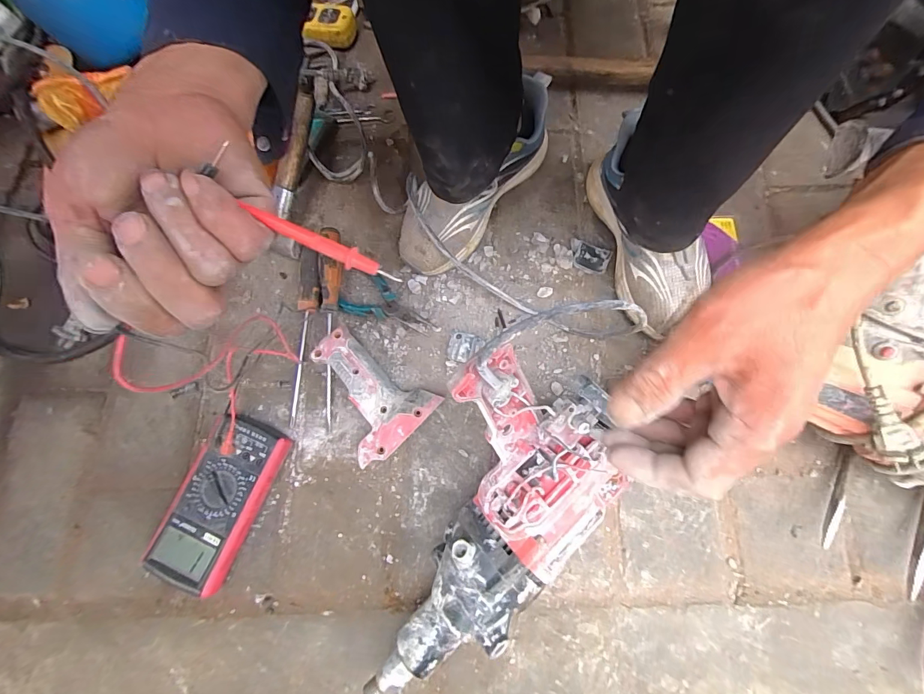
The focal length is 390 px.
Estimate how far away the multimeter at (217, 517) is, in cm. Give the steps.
Edge pixels: (258, 420), (175, 585)
True span ~ 21.1 cm
Span in the image = sqrt((258 - 175)**2 + (585 - 420)**2) = 185 px
Distance from the camera = focal length * true span / span in the image = 390 * 21.1 / 185 = 44.5 cm
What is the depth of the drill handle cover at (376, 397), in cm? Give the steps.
Edge pixels: (315, 347), (407, 438)
True span ~ 15.6 cm
Span in the image = sqrt((407 - 315)**2 + (438 - 347)**2) = 129 px
Distance from the camera = focal length * true span / span in the image = 390 * 15.6 / 129 = 47.2 cm
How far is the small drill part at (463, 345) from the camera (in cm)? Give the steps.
Edge pixels: (448, 342), (484, 342)
True span ~ 4.6 cm
Span in the image = 484 - 448 = 36 px
Distance from the camera = focal length * true span / span in the image = 390 * 4.6 / 36 = 49.8 cm
